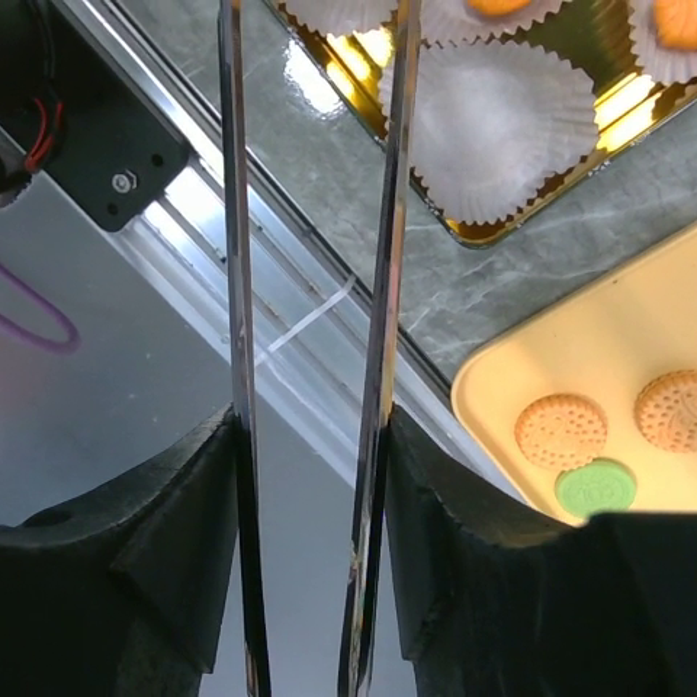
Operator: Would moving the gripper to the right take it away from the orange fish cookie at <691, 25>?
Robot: No
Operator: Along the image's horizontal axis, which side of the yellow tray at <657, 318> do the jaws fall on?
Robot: left
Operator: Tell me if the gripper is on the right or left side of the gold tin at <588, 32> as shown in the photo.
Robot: left
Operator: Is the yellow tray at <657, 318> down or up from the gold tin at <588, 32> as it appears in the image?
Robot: down
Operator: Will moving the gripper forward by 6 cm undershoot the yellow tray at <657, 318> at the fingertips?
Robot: Yes
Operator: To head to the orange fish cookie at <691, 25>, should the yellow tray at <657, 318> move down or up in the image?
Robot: up
